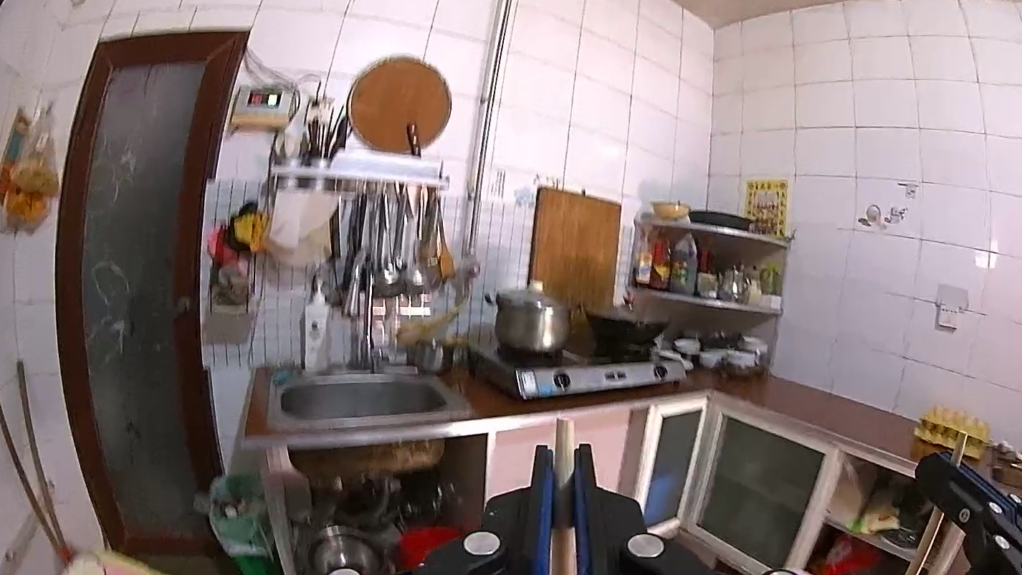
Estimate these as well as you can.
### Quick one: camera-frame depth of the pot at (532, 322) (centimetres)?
133.3 centimetres

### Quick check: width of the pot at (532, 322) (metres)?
0.236 metres

